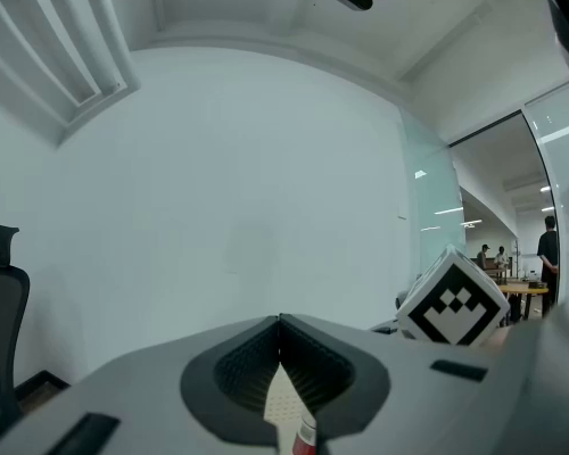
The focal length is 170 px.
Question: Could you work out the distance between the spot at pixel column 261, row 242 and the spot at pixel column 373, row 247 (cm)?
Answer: ~66.4 cm

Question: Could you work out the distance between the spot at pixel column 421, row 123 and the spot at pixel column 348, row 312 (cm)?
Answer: ~175.5 cm

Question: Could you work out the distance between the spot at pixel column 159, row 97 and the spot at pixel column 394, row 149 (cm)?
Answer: ~159.6 cm

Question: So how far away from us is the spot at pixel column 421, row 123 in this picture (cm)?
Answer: ~122.6 cm

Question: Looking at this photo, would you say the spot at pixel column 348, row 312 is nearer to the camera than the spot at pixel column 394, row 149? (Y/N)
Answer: Y

